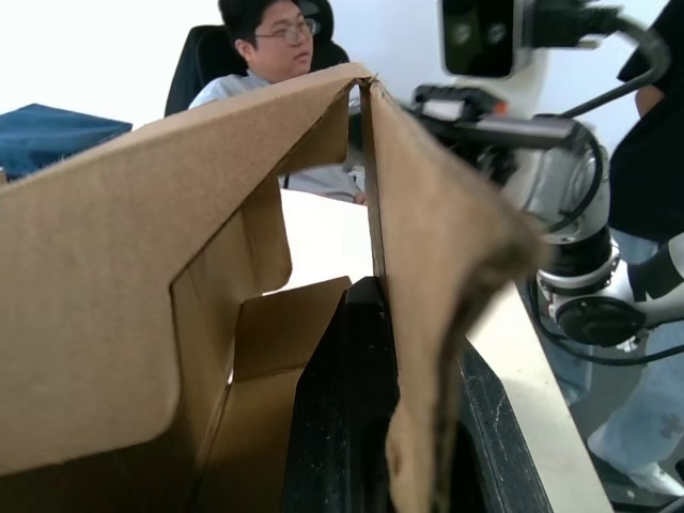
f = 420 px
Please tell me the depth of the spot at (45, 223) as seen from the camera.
around 6.3 centimeters
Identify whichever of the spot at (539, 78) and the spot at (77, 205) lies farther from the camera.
the spot at (539, 78)
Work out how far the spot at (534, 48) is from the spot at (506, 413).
around 17.0 centimeters
